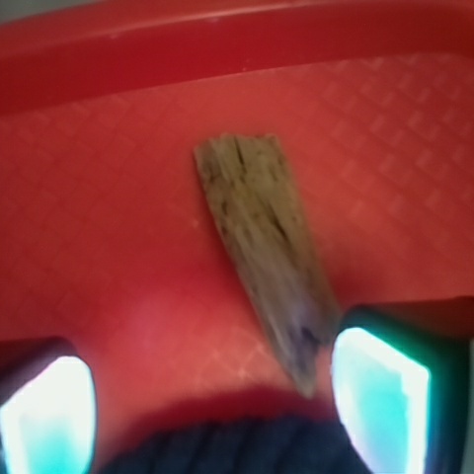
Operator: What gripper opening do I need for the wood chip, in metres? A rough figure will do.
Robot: Around 0.02 m across.
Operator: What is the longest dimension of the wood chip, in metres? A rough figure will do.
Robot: It's about 0.06 m long.
